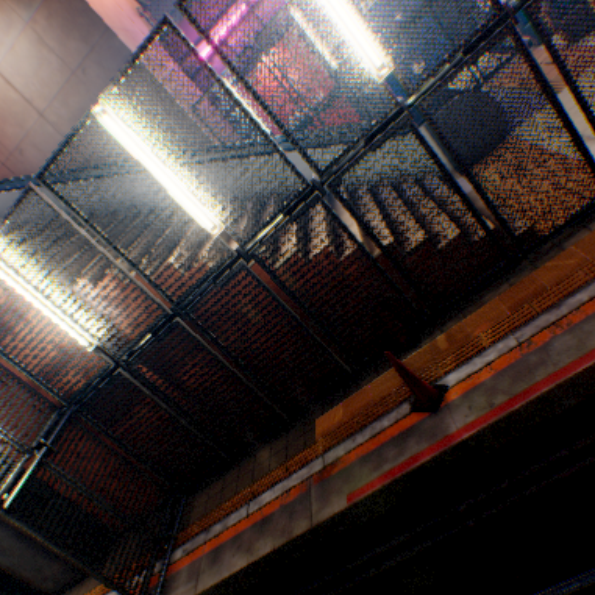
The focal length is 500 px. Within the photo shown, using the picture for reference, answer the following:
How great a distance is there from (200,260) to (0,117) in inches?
442

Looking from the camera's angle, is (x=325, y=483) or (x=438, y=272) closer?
(x=325, y=483)

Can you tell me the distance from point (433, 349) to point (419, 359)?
23 cm

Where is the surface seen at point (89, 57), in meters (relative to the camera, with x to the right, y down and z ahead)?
(-5.46, -6.18, 13.59)

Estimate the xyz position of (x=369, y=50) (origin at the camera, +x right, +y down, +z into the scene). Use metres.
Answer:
(0.73, -2.51, 5.54)

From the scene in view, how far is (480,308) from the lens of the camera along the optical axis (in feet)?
21.5

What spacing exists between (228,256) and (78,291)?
2154 mm

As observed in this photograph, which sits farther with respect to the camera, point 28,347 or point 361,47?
point 28,347

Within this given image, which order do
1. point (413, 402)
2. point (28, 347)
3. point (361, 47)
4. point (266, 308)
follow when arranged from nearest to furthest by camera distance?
point (361, 47) < point (413, 402) < point (266, 308) < point (28, 347)

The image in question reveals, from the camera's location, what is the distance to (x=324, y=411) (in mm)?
7305

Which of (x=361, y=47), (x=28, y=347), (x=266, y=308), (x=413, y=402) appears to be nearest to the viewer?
(x=361, y=47)

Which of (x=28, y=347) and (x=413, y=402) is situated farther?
(x=28, y=347)

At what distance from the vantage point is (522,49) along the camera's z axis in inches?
224

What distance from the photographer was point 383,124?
6.05 metres

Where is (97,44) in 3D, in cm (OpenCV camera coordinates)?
(-520, -643, 1349)

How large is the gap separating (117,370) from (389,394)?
13.0 feet

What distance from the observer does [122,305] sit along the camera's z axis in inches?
270

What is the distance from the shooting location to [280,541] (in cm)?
575

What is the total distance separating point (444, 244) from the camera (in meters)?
6.78

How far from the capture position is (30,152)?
47.6 feet

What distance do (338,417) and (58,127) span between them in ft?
39.8

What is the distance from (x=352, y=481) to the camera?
5.69 meters

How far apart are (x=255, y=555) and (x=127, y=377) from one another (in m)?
3.17
